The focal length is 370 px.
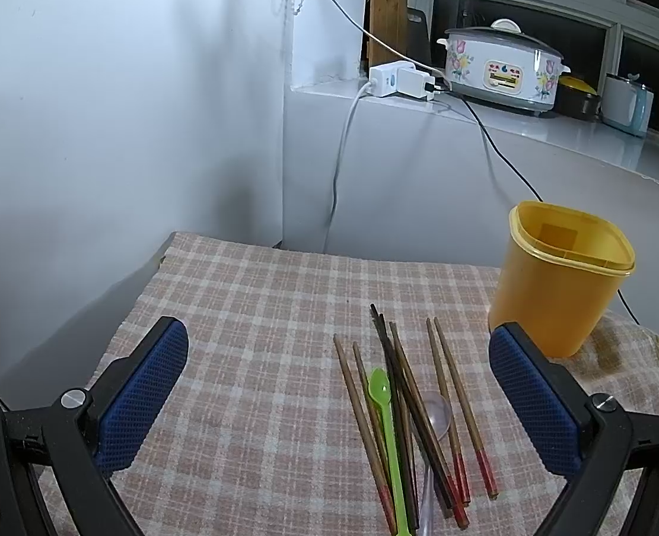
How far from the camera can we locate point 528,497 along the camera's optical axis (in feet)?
0.746

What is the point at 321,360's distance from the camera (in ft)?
1.171

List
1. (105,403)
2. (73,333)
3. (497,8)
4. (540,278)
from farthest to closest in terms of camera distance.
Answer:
(497,8), (73,333), (540,278), (105,403)

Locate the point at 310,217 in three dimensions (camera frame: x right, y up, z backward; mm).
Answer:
(-37, 99, -715)

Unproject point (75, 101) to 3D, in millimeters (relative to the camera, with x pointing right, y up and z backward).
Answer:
(-265, 160, -280)

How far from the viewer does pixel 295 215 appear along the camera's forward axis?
729 mm

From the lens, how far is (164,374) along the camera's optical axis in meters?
0.093

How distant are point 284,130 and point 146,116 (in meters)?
0.307

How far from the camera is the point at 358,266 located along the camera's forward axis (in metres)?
0.487

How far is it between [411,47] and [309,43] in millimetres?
606

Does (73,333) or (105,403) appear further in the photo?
(73,333)

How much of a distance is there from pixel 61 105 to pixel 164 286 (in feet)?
0.806

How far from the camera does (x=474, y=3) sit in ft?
3.040

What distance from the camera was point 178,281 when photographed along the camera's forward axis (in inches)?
16.92

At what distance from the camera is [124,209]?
0.401 meters

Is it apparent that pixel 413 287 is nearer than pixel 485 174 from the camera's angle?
Yes

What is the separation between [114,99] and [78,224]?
14.7 centimetres

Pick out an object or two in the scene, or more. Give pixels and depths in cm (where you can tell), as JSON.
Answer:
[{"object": "clear spoon", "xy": [439, 415]}, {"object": "green spoon", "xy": [387, 438], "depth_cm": 27.9}]
